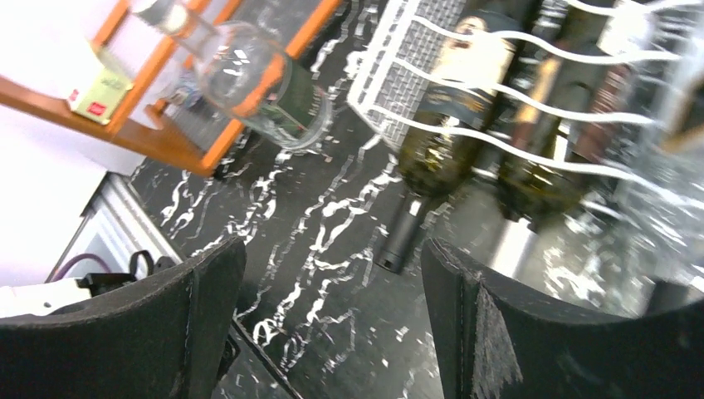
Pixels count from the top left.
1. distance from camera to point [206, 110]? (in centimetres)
55.9 centimetres
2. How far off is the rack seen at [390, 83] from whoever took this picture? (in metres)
0.313 metres
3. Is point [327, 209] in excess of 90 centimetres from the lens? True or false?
false
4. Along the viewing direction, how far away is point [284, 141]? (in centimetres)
43.0 centimetres
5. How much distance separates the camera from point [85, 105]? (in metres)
0.363 metres
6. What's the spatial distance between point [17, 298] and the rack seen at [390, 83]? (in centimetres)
37.0 centimetres
